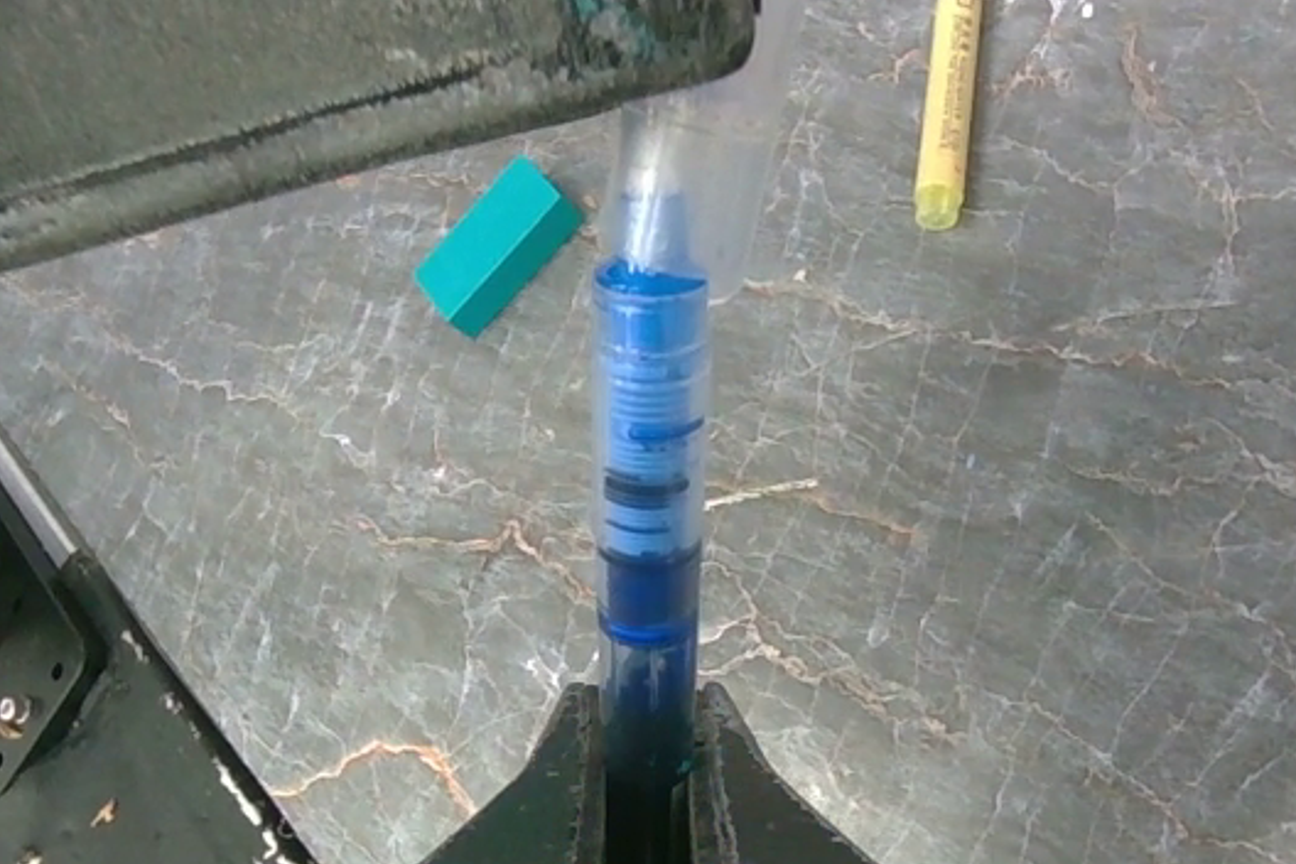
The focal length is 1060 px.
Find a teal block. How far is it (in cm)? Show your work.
Position in the image: (484, 261)
Endpoints: (436, 309), (553, 187)
Size in pixels = sqrt((553 - 436)^2 + (309 - 187)^2) = 169 px
Physical size: about 4.9 cm
Distance from the camera = focal length * physical size / size in pixels = 1060 * 4.9 / 169 = 30.7 cm
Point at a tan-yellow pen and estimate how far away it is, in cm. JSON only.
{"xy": [956, 60], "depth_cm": 25.5}
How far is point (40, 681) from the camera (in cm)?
36.8
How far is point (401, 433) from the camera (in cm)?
32.6
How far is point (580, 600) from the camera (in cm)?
28.2
